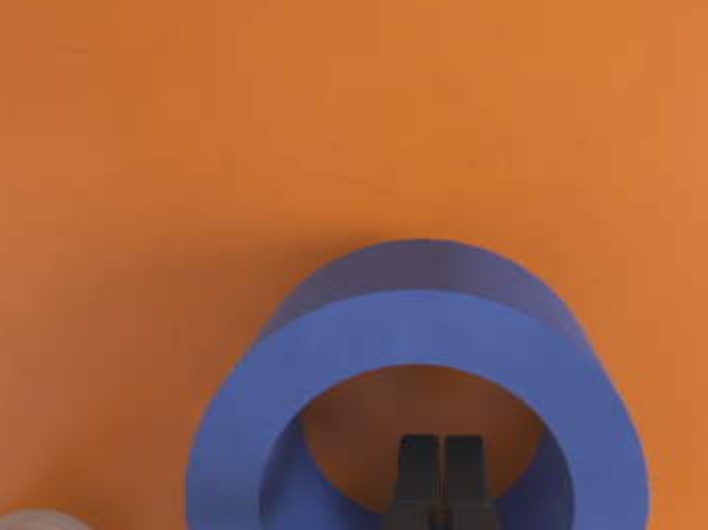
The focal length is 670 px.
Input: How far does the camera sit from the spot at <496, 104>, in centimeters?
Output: 18.3 cm
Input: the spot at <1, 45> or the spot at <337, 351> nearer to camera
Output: the spot at <337, 351>
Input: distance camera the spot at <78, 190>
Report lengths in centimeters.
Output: 20.6 cm
